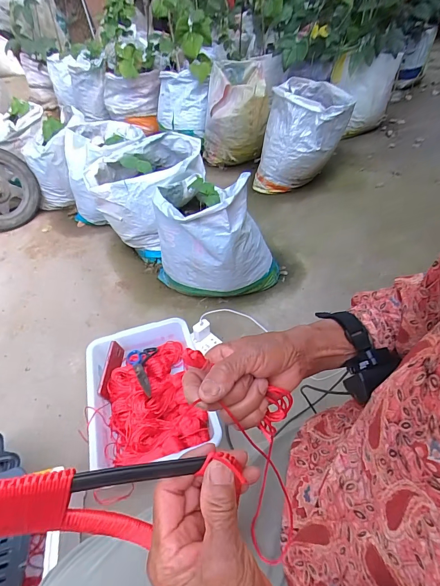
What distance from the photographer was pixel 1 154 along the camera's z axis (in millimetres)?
1531

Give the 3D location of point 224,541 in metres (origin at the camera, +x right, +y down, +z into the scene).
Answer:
(0.003, 0.154, 0.200)

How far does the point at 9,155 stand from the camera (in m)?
1.56

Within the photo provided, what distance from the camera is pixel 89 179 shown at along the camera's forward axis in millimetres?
1243

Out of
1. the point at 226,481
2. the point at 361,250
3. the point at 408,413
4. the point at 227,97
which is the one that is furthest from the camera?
the point at 227,97

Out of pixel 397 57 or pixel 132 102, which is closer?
pixel 397 57

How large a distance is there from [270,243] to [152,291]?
21.55 inches

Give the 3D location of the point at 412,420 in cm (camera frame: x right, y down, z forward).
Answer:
(14.3, 9.5, 24.1)

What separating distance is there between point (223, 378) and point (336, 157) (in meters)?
1.89

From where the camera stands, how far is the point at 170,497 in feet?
0.74

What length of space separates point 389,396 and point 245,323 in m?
0.83

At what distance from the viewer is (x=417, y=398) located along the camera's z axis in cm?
24.6

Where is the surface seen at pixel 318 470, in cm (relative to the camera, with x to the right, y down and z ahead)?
(11.1, 19.9, 36.4)

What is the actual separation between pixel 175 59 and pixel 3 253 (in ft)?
5.98

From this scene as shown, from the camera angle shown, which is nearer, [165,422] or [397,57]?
[165,422]

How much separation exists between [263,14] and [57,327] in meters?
2.38

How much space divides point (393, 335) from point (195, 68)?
1958 millimetres

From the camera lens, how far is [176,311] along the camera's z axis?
1182 millimetres

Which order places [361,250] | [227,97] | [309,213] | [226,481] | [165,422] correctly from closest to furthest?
[226,481], [165,422], [361,250], [309,213], [227,97]

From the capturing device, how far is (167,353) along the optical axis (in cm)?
101.8

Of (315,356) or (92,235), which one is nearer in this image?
(315,356)

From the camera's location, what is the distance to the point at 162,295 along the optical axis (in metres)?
1.24

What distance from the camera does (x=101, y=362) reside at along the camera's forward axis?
0.96 m
